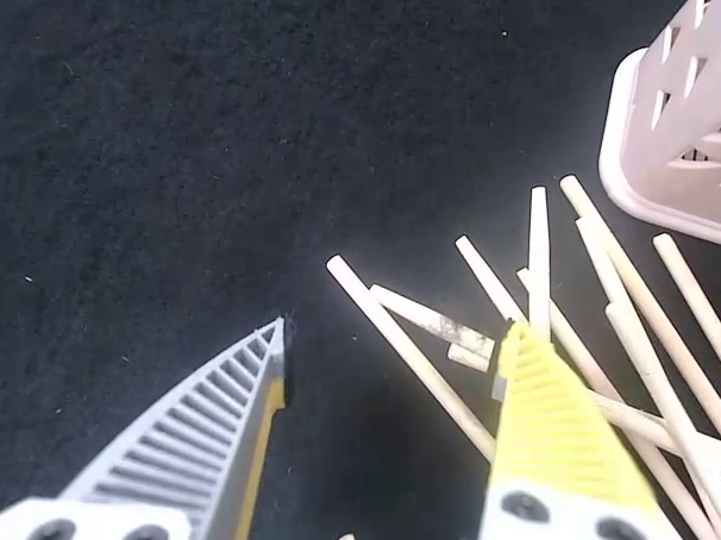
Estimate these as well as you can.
Operator: how about the wooden chopsticks @ <538, 276>, is it farther than 28 cm from the camera
Robot: no
Operator: Which is closer to the camera if you compare the surface at <79, 353> and the surface at <355, 35>?
Robot: the surface at <79, 353>
Operator: From this vantage point, how far off is the beige slotted basket @ <681, 136>?
Robot: 16.3 cm
Operator: Give me the range from the camera to the surface at <461, 513>.
Robot: 15.8 cm
Operator: Say how far the beige slotted basket @ <681, 136> is from the wooden chopsticks @ <538, 276>.
Robot: 5.8 cm
Operator: Estimate how far from the lens the surface at <372, 297> is.
Robot: 17.3 cm
Operator: What is the direct line distance between the surface at <466, 529> and the surface at <576, 349>?
Robot: 6.3 cm
